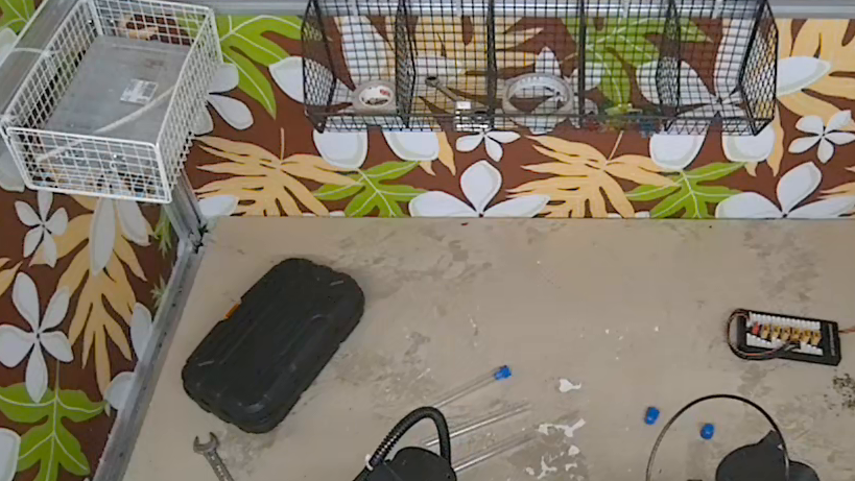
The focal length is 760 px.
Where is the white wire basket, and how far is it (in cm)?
(109, 97), 87.3 cm
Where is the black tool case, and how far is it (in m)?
(275, 344), 1.005 m
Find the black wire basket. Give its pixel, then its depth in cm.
(614, 49), 100.4 cm
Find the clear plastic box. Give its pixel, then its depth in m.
(123, 88), 0.875 m
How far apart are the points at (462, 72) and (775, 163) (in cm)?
50.8
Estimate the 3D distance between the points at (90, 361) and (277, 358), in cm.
24.3
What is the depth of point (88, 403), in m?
0.98
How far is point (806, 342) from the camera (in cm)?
107.1
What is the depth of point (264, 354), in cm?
99.9
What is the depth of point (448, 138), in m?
1.15
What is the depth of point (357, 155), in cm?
117.1
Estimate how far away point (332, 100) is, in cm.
99.2
